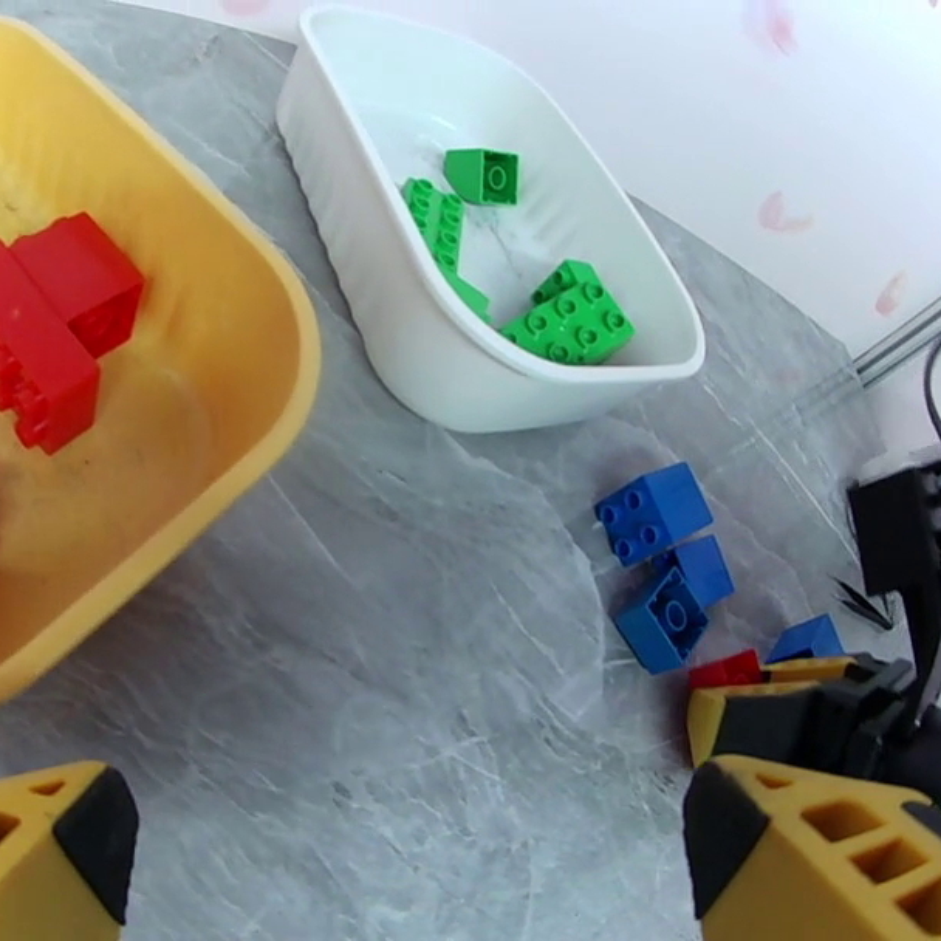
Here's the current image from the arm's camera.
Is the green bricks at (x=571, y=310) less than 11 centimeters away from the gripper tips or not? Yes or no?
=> no
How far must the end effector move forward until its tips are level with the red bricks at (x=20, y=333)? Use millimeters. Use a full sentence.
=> To be level with the red bricks at (x=20, y=333), the gripper must still advance 98 millimeters.
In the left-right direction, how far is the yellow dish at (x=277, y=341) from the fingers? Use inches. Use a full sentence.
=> The lateral move that lines the hand up with the yellow dish at (x=277, y=341) is 1.5 inches to the left.
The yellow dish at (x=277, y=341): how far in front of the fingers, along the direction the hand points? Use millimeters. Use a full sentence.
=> The approach depth from the fingertips to the yellow dish at (x=277, y=341) is about 112 millimeters.
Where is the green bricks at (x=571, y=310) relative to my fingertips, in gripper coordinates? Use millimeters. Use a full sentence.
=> The hand-frame displacement from the fingertips to the green bricks at (x=571, y=310) is 67 millimeters to the right, 27 millimeters up and 216 millimeters forward.
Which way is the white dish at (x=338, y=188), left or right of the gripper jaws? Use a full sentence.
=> Measured against the claw, the white dish at (x=338, y=188) lies left.
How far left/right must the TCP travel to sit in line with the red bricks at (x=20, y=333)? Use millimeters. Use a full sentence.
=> The sideways correction needed to align the end effector with the red bricks at (x=20, y=333) is 112 millimeters to the left.
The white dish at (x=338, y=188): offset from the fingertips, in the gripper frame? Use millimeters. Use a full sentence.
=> The TCP reaches the white dish at (x=338, y=188) after a tool-frame translation of 32 millimeters to the left, 79 millimeters up and 210 millimeters forward.
